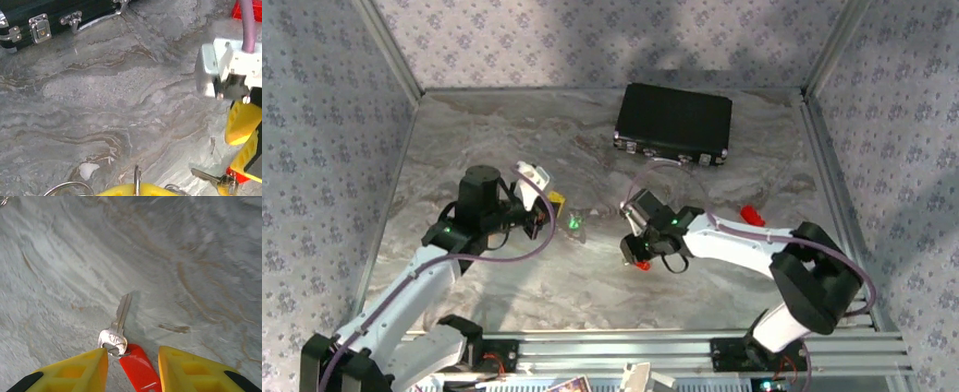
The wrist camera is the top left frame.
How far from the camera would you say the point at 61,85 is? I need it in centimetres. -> In camera coordinates, the point at 61,85 has a depth of 36.5 cm.
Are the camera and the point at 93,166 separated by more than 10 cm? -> yes
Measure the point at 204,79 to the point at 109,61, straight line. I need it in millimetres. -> Taking depth into account, the point at 204,79 and the point at 109,61 are 219 mm apart.
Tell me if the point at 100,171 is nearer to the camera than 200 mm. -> no
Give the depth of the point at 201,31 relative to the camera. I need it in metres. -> The point at 201,31 sits 0.457 m from the camera.
